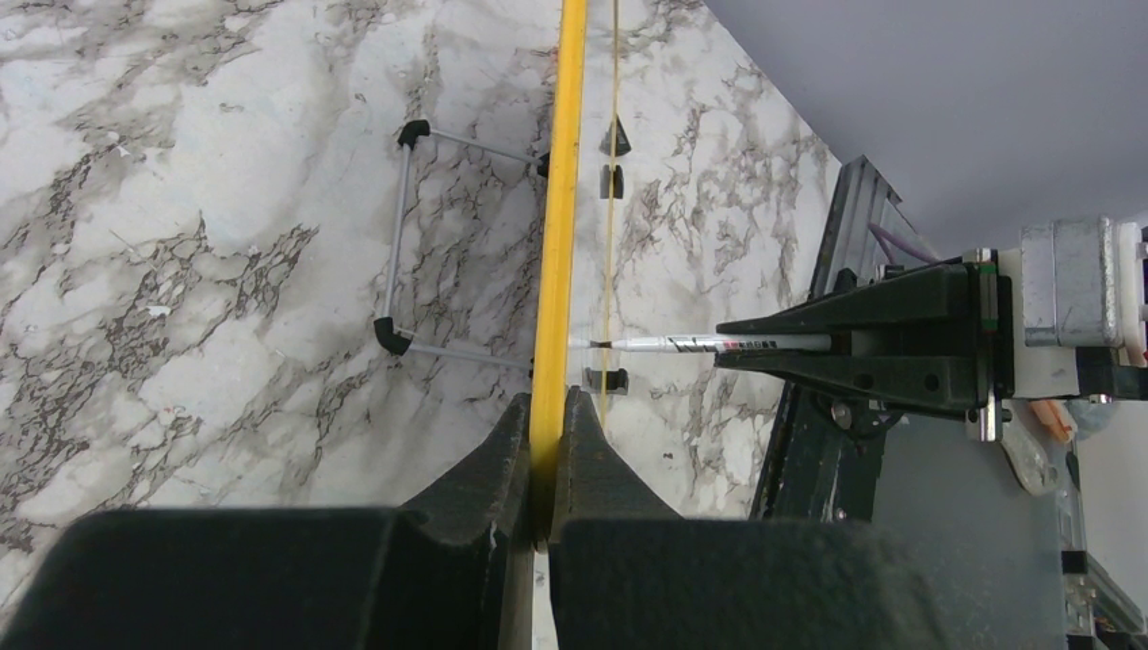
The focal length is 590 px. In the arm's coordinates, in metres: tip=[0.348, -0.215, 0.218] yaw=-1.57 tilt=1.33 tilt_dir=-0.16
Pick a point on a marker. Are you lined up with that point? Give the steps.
Marker: at (682, 344)
Where the gripper would land if it went straight down: (359, 500)
Offset right in the picture ≈ 0.131 m
Offset up in the picture ≈ 0.076 m
Picture right, in the arm's axes = (cos(yaw), sin(yaw)) = (cos(-1.57), sin(-1.57)) = (0.001, -1.000)
Picture up, in the arm's axes = (-sin(yaw), cos(yaw)) = (1.000, 0.001)
Move = offset right * picture right + offset up * picture up = 0.131 * (0.001, -1.000) + 0.076 * (1.000, 0.001) = (0.076, -0.131) m
New position = tip + move = (0.348, -0.215) + (0.076, -0.131) = (0.424, -0.346) m
Length of the move = sqrt(0.076^2 + (-0.131)^2) = 0.151 m
Lined up (within 0.02 m)? 0.151 >= 0.02, so no
